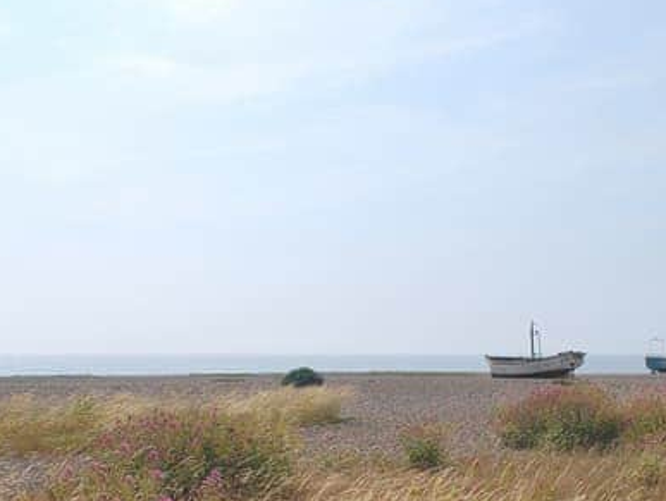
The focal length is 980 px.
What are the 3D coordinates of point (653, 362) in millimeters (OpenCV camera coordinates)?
(19999, 6982, 59929)

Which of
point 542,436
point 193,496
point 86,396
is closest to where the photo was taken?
point 193,496

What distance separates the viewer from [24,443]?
1431 cm

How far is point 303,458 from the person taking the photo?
1221 centimetres

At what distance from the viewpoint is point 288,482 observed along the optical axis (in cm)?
887

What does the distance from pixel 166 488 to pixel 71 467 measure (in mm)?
3949

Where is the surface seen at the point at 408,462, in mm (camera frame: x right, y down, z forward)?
(928, 2604, 11896)

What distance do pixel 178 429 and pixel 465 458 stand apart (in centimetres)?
388

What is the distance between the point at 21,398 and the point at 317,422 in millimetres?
5639

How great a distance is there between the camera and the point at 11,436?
47.8 ft

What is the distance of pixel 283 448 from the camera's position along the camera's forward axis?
35.4ft

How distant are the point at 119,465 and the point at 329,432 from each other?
9.00 meters

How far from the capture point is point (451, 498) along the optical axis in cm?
639

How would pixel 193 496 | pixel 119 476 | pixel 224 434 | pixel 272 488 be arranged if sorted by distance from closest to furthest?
pixel 193 496, pixel 119 476, pixel 272 488, pixel 224 434

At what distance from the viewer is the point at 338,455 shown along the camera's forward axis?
12282 mm

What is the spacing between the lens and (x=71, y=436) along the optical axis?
580 inches

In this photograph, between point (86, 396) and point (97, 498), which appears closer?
point (97, 498)

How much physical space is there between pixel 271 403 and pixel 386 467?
31.9 ft

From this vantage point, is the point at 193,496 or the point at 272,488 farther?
the point at 272,488

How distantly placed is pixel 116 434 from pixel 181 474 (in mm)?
1971

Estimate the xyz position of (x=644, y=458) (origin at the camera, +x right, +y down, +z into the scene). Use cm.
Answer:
(335, 224, 1026)

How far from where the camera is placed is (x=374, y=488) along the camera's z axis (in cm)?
773
